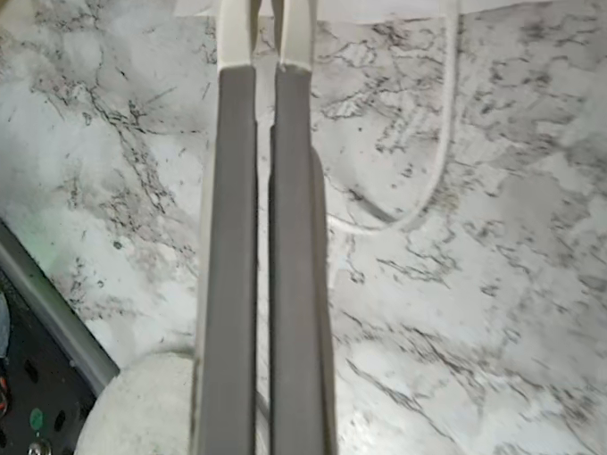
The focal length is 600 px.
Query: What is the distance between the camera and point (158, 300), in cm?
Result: about 29.8 cm
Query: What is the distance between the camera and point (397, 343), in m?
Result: about 0.234 m
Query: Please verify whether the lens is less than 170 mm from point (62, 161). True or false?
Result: false
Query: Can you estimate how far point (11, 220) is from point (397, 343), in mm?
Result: about 265 mm
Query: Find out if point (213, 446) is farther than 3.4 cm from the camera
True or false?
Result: true
